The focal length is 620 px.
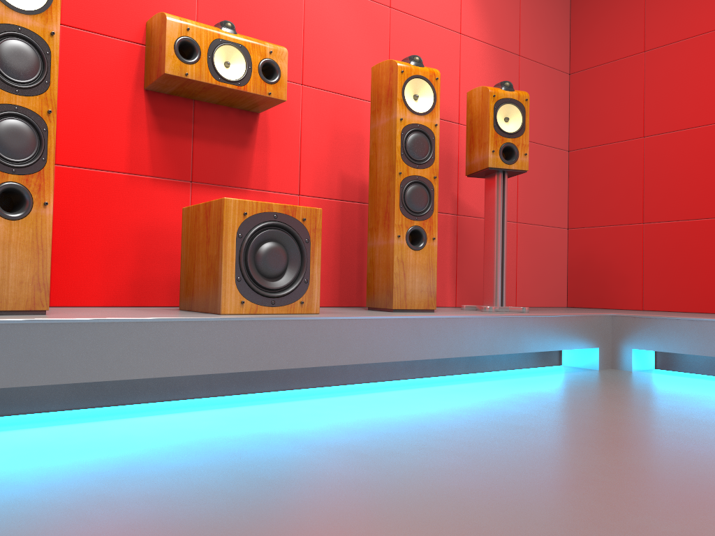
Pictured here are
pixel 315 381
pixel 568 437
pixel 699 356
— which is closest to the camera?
pixel 568 437

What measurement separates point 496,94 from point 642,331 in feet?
4.04

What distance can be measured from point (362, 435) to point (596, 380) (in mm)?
1383

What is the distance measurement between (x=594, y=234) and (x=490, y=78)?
1153 millimetres

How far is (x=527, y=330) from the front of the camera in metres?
2.47

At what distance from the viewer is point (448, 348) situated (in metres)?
2.21

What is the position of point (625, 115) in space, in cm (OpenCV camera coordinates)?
(159, -90, 367)

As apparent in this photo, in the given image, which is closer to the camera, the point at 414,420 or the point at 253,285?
the point at 414,420

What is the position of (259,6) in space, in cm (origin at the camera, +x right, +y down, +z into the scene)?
(-42, -112, 266)

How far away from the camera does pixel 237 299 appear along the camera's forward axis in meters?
1.92

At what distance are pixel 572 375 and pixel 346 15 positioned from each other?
6.34 ft

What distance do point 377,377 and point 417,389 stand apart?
0.21 meters

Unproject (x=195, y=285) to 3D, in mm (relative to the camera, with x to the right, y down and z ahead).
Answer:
(-534, 57, 2046)

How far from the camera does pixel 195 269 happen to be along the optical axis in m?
2.05

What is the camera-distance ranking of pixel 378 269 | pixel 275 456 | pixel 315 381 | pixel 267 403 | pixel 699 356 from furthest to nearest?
pixel 699 356 > pixel 378 269 > pixel 315 381 > pixel 267 403 > pixel 275 456

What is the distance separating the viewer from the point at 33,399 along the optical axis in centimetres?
159

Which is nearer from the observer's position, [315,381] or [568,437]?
[568,437]

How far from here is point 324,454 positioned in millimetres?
1260

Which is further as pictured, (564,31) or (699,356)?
(564,31)

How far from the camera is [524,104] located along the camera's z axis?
2.82 m

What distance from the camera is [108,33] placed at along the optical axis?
2.29m

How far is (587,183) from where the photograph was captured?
3854 millimetres

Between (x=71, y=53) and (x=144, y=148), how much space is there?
1.32 ft
